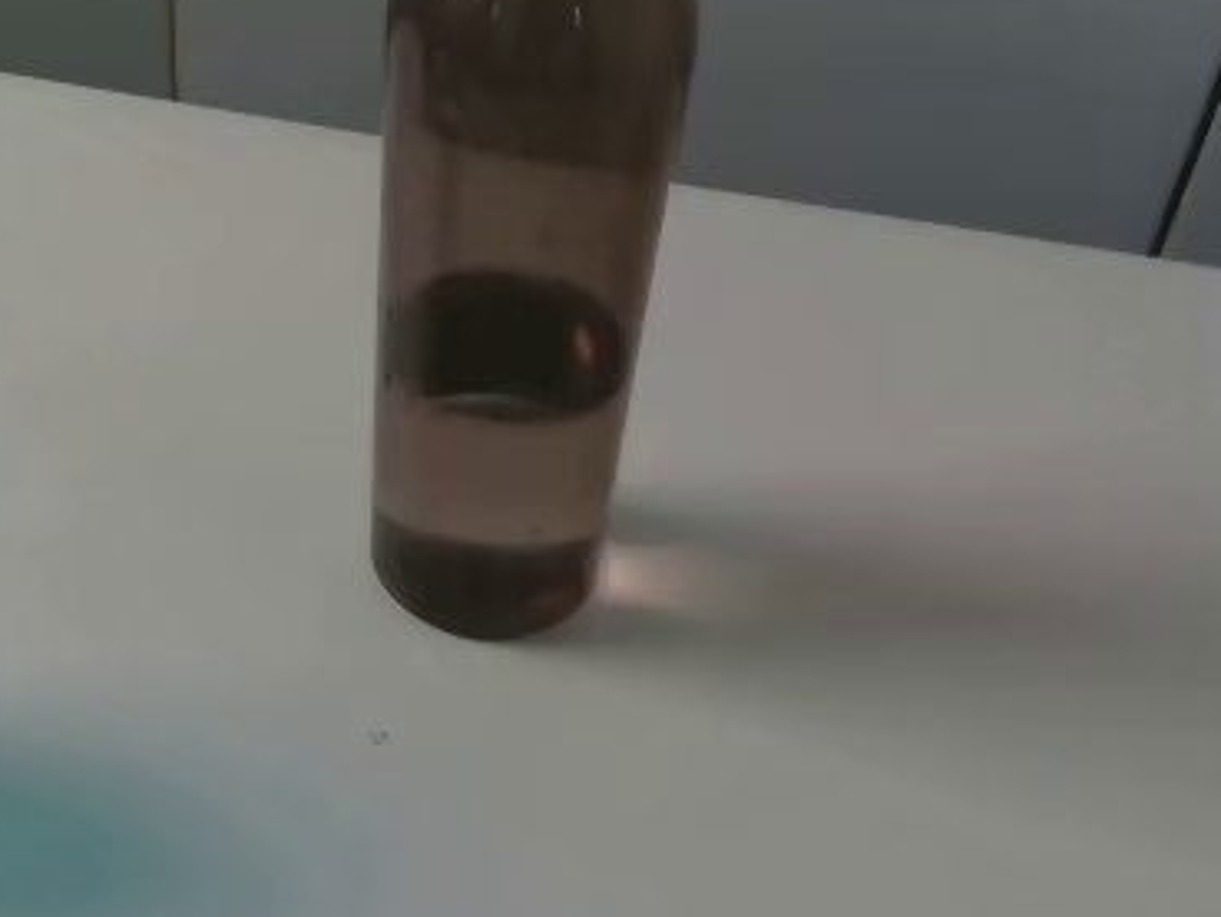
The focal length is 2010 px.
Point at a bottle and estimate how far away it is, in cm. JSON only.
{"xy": [541, 11], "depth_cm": 39.2}
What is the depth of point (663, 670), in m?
0.514
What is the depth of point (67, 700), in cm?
49.3
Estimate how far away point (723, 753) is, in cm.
49.6
